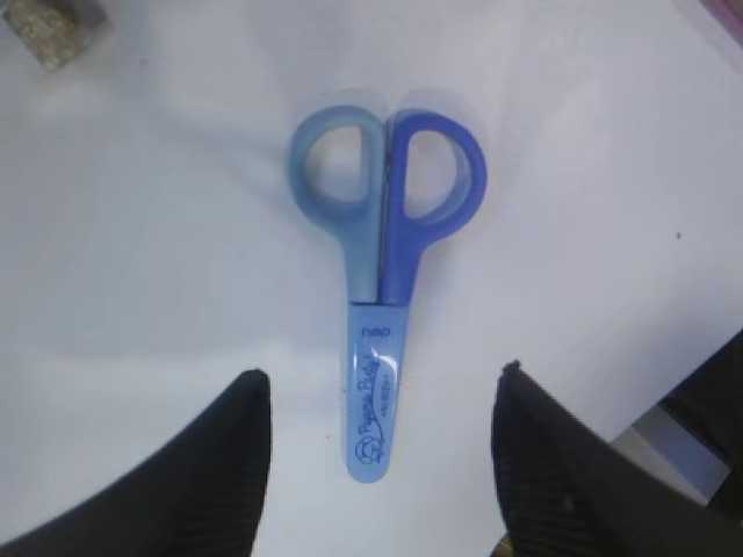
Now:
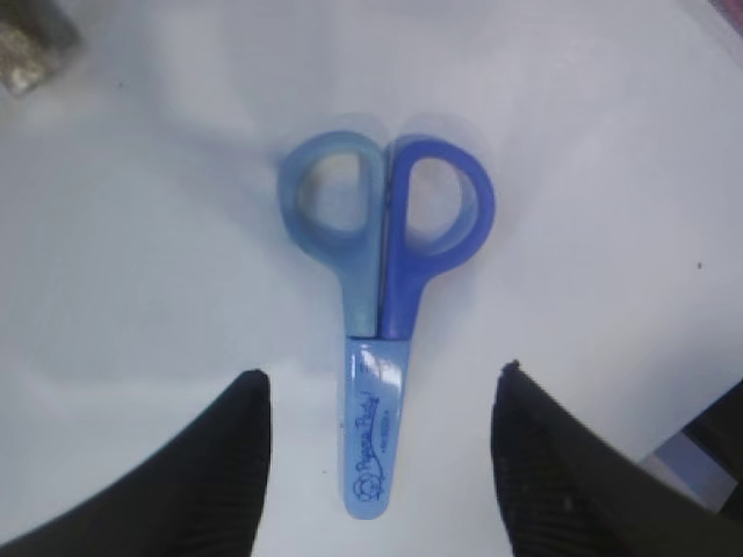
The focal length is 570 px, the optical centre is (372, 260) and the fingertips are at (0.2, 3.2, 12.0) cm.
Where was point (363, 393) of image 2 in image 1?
[365, 357]
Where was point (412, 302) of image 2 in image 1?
[411, 268]
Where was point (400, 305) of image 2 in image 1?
[399, 271]
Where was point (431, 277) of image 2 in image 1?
[428, 244]
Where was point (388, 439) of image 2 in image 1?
[388, 403]
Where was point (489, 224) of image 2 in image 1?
[481, 194]
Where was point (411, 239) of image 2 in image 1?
[409, 209]
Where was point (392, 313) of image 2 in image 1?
[392, 280]
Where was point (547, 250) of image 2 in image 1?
[535, 219]
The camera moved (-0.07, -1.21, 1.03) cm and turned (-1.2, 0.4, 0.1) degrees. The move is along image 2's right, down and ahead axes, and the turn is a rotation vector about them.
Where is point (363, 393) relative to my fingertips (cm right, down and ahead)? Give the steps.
Match in image 1: (365, 357)
Lens distortion: small
Corrected for the turn = (365, 357) rotated by (1.2, -0.4, -0.1) degrees = (361, 345)
Shift in y = 345 - 393 = -48 px
Pixels from centre = 345 - 260 = 85 px
Depth = (focal length * move down - pixels from centre * move ahead) / shift = (570 * (-1.21) - 85 * 1.03) / (-48) = (-689.7 - 87.55) / (-48) = -777.25 / (-48) = 16.2 cm
Right of the camera = (x - centre x) * depth / focal length = (363 - 372) * 16.2 / 570 = -0.3 cm
Down from the camera = (y - centre y) * depth / focal length = (393 - 260) * 16.2 / 570 = 3.8 cm
Offset = (right, down, depth) - fingertips = (-0.3, 3.8, 16.2) - (0.2, 3.2, 12.0) = (-0.5, 0.6, 4.2) cm
If I closed now, would that point be between the fingertips? no
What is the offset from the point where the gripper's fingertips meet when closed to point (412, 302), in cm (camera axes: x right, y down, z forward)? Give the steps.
Match in image 1: (411, 268)
Lens distortion: small
Corrected for the turn = (411, 268) rotated by (1.2, -0.4, -0.1) degrees = (407, 256)
Shift in y = 256 - 302 = -46 px
Pixels from centre = 256 - 260 = -4 px
Depth = (focal length * move down - pixels from centre * move ahead) / shift = (570 * (-1.21) - (-4) * 1.03) / (-46) = (-689.7 - (-4.12)) / (-46) = -685.58 / (-46) = 14.9 cm
Right of the camera = (x - centre x) * depth / focal length = (412 - 372) * 14.9 / 570 = 1.0 cm
Down from the camera = (y - centre y) * depth / focal length = (302 - 260) * 14.9 / 570 = 1.1 cm
Offset = (right, down, depth) - fingertips = (1.0, 1.1, 14.9) - (0.2, 3.2, 12.0) = (0.8, -2.1, 2.9) cm
If I closed now, would that point be between the fingertips? no
